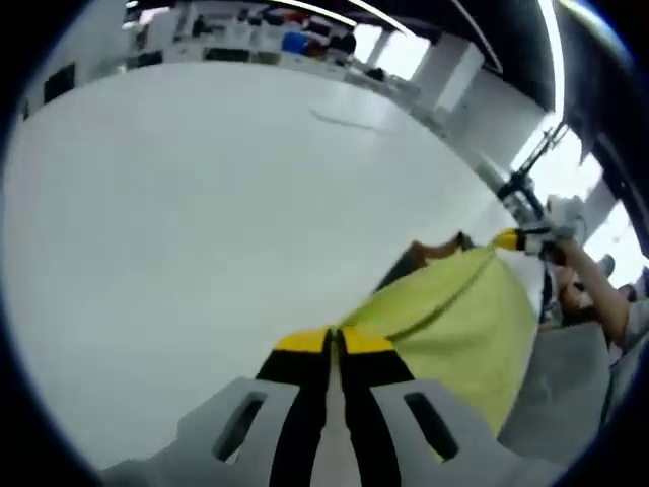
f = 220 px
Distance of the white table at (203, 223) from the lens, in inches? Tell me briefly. Around 5.8 inches.
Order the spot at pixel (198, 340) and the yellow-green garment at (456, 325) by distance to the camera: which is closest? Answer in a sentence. The spot at pixel (198, 340) is the nearer one.
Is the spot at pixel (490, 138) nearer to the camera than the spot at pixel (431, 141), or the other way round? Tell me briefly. Should be the spot at pixel (431, 141).
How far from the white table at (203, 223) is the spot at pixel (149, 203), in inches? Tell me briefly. Close to 2.3 inches.
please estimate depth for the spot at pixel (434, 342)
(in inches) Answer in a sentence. Its depth is about 5.7 inches.
